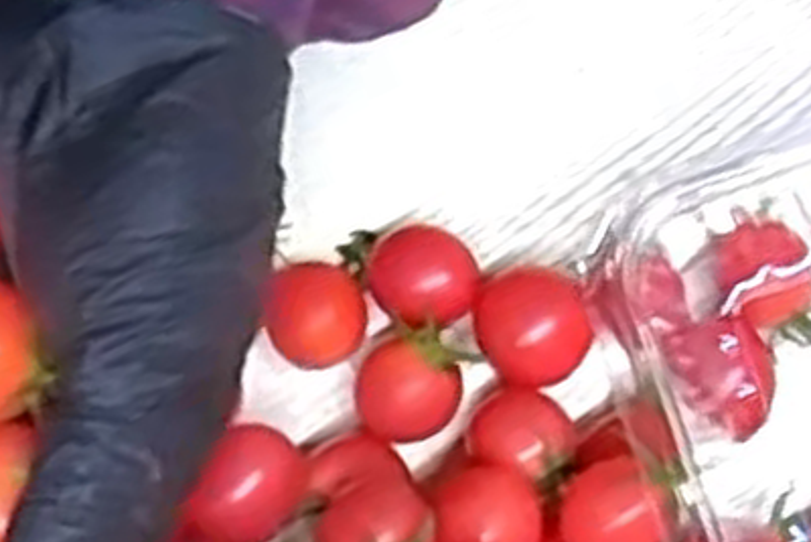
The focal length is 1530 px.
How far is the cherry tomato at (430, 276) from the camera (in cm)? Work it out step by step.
Edges: (364, 274), (482, 274)
Physical size ≈ 3.0 cm
Size in the image = 482 − 364 = 118 px
Depth = focal length × physical size / size in the image = 1530 × 3.0 / 118 = 38.9 cm
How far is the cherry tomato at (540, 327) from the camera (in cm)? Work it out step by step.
Edges: (533, 265), (533, 389)
Physical size ≈ 3.1 cm
Size in the image = 389 − 265 = 124 px
Depth = focal length × physical size / size in the image = 1530 × 3.1 / 124 = 38.2 cm
